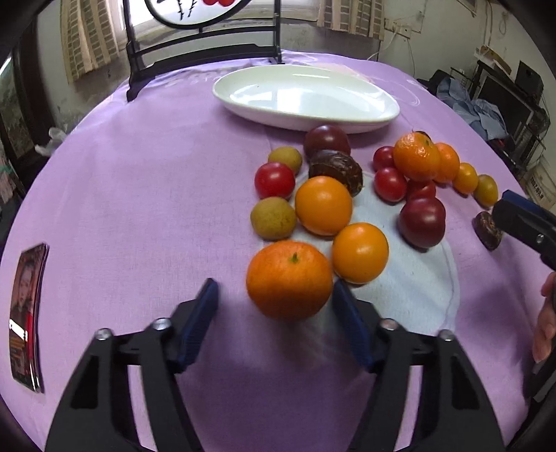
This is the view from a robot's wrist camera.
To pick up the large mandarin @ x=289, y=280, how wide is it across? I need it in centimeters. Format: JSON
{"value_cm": 4.3}
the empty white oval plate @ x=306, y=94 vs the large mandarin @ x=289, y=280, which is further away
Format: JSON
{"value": "empty white oval plate"}
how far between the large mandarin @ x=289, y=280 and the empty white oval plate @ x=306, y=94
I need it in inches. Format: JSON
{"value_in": 11.7}
